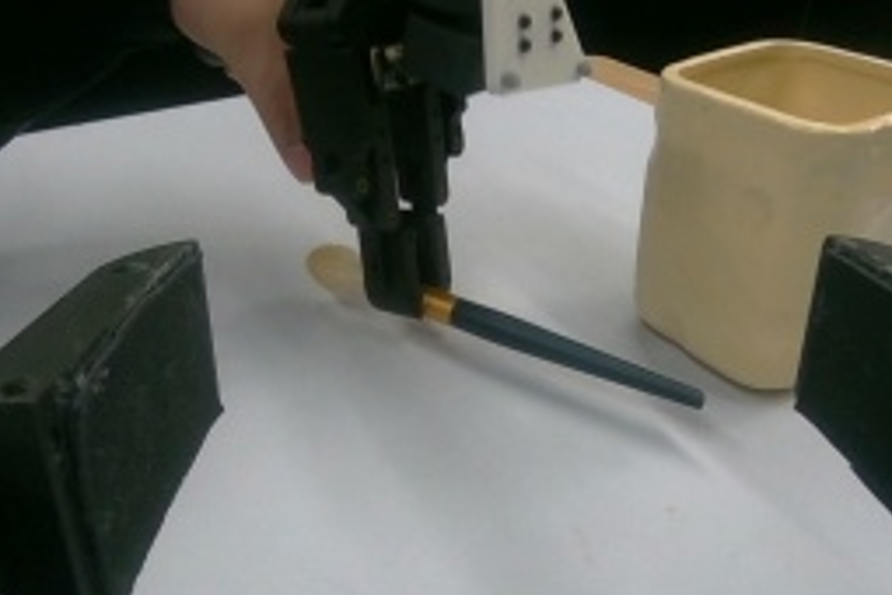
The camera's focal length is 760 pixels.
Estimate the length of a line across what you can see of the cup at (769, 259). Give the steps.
Actual size ≈ 13.9 cm
Edges: (739, 382), (823, 46)
Size in pixels = sqrt((823 - 739)^2 + (382 - 46)^2) = 346 px
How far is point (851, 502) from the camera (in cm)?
24.9
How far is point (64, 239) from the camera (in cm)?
41.7
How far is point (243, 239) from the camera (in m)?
0.413
